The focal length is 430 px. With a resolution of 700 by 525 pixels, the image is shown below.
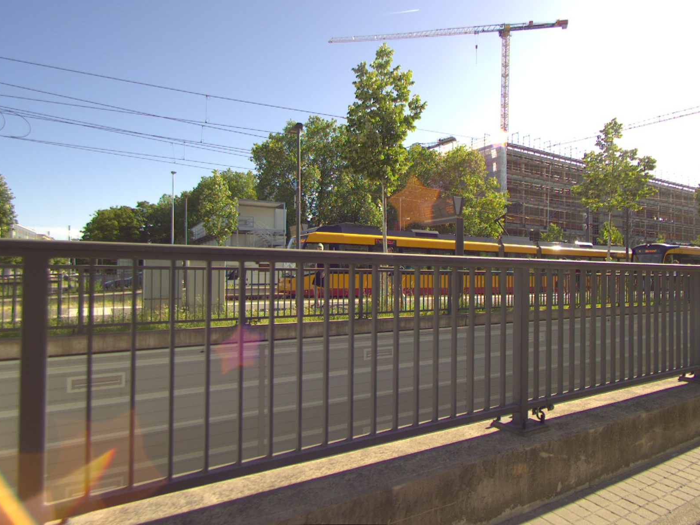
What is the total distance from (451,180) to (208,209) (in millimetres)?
35616

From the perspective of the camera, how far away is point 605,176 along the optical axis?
1600 cm

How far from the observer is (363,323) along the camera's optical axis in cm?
875

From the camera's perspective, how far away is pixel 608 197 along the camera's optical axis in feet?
51.4

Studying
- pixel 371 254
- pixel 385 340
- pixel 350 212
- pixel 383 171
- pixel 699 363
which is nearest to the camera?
pixel 371 254

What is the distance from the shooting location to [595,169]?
54.2 feet

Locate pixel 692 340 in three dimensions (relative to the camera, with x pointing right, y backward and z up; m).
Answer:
(3.10, -3.92, -0.68)

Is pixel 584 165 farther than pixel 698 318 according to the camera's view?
Yes

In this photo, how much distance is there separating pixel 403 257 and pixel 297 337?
20.0ft

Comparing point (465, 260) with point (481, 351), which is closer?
point (465, 260)

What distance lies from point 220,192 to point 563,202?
68077 millimetres

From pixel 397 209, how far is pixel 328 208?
10945 millimetres

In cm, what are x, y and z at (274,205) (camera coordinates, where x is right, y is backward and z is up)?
(-820, -4661, 588)

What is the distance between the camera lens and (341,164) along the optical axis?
10.8 meters

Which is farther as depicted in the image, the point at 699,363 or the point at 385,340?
the point at 385,340

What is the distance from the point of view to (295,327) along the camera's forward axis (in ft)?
26.1

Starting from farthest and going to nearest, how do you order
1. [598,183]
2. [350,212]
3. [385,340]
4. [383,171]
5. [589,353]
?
[350,212], [598,183], [589,353], [383,171], [385,340]

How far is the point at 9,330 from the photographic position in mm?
6375

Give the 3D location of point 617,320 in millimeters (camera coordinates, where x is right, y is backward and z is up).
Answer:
(2031, -3278, -424)

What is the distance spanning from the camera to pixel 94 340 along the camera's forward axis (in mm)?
6309

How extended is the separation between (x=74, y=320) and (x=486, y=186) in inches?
2182

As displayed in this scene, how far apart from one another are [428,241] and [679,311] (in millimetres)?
18293

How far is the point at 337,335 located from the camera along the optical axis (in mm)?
8351
